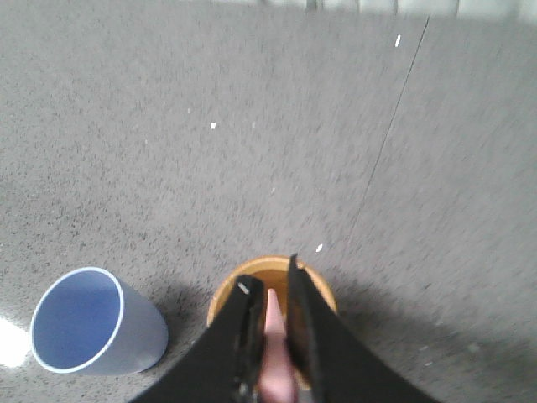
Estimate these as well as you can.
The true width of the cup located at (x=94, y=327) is 0.107 m.
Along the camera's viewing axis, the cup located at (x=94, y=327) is 0.370 m out.
